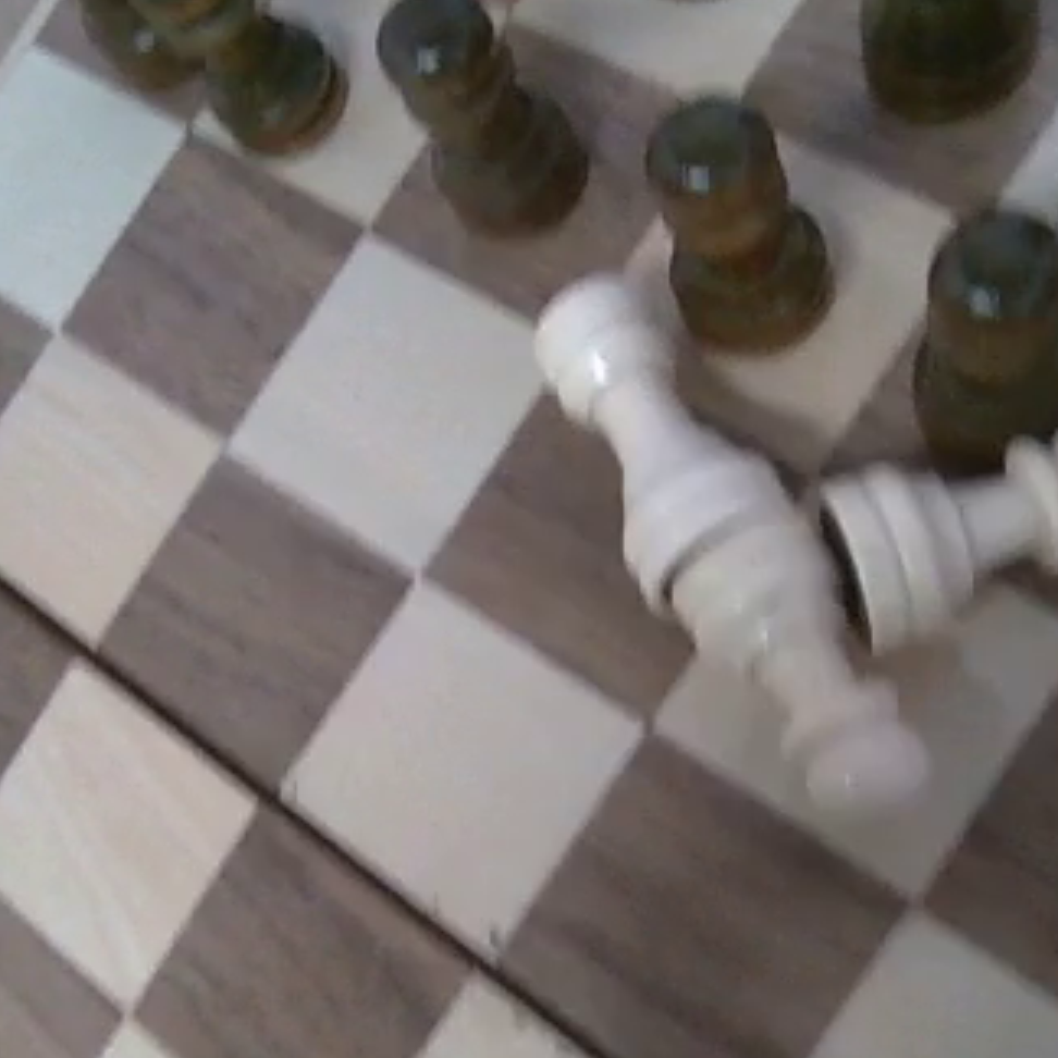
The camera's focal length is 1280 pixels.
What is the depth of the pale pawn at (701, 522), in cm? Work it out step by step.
Actual size ≈ 5.8 cm
Edges: (550, 308), (900, 804)
Apparent size = √((900 - 550)² + (804 - 308)²) = 607 px
Depth = focal length · actual size / apparent size = 1280 · 5.8 / 607 = 12.2 cm
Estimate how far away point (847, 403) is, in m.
0.127
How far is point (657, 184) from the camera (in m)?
0.111
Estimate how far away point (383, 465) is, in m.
0.141
